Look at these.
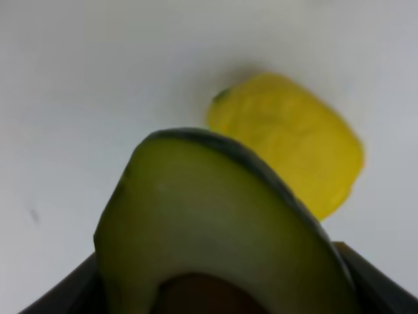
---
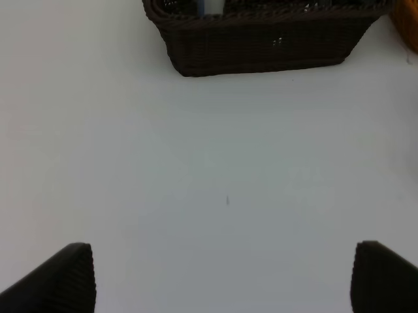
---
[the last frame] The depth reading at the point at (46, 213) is 40.9 centimetres.
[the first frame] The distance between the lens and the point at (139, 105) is 21.5 centimetres.
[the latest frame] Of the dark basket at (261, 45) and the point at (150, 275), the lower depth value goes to the point at (150, 275).
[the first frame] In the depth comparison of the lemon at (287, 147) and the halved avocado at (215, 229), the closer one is the halved avocado.
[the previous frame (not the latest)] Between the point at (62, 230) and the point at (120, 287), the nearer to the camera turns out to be the point at (120, 287).
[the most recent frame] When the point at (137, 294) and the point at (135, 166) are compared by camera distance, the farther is the point at (135, 166).
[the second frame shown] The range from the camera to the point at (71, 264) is 10.6 centimetres.
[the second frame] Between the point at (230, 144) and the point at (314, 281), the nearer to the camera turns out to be the point at (314, 281).
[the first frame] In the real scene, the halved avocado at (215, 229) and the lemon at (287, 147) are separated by 10.3 centimetres, point to point.
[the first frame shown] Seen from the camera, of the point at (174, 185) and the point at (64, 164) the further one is the point at (64, 164).
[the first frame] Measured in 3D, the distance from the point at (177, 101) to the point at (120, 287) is 14.2 centimetres.
